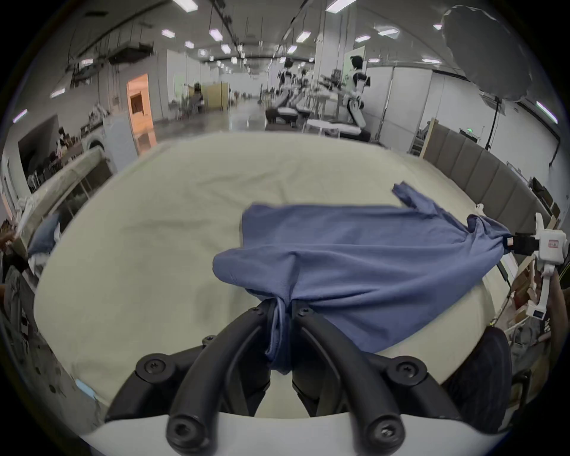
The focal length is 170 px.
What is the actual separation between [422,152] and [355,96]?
4.788 ft

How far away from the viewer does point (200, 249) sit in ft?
0.861

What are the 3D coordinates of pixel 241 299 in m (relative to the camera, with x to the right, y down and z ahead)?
(-0.059, 0.096, 0.210)

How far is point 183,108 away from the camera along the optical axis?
4531mm

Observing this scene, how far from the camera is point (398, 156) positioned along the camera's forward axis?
0.866 m

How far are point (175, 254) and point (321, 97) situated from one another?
169.46 inches

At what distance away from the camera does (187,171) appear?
0.469 m

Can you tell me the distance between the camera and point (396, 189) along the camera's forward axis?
465 mm

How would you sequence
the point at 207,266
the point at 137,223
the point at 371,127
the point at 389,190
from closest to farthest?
the point at 207,266
the point at 137,223
the point at 389,190
the point at 371,127

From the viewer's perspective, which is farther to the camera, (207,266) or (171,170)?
(171,170)

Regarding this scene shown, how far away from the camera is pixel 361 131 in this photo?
85.71 inches

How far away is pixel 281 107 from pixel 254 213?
13.051ft

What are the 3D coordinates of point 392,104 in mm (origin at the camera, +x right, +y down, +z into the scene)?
(2068, -2402, 2217)

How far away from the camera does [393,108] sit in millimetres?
2239

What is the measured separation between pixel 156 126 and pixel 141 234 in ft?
23.601

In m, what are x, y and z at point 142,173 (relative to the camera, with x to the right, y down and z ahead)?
(-0.549, -0.215, 0.475)

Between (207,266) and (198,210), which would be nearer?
(207,266)

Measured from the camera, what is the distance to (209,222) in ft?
1.014

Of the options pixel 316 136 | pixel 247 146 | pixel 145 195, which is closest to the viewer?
pixel 145 195

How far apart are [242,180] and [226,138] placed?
0.507 metres

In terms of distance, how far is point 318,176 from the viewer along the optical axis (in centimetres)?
48.1

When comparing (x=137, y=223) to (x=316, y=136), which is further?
(x=316, y=136)

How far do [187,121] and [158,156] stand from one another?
5.666 m
